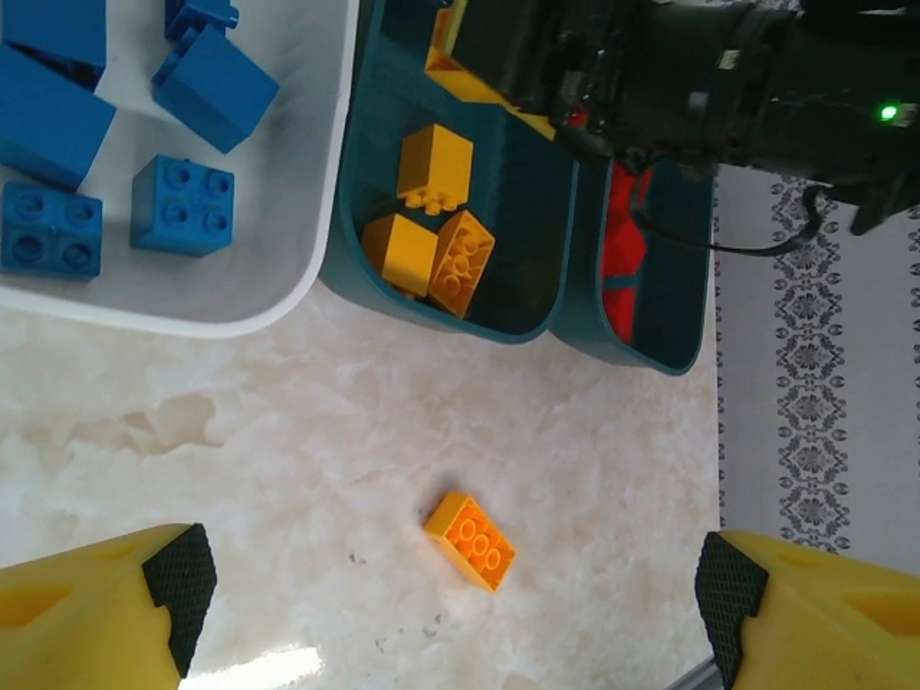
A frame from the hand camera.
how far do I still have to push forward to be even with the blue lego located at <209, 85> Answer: 7.9 inches.
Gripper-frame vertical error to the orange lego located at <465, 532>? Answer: Down by 7.4 inches.
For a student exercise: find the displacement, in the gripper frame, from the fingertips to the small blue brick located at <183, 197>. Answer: Left by 4.4 inches, up by 1.1 inches, forward by 6.4 inches.
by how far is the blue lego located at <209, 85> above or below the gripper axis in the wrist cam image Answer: Up by 2.7 inches.
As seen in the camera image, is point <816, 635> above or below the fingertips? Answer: Below.
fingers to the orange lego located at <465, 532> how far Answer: 10.8 inches.
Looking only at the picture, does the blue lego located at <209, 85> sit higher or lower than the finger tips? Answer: Higher.
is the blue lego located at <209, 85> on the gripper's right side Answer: No.
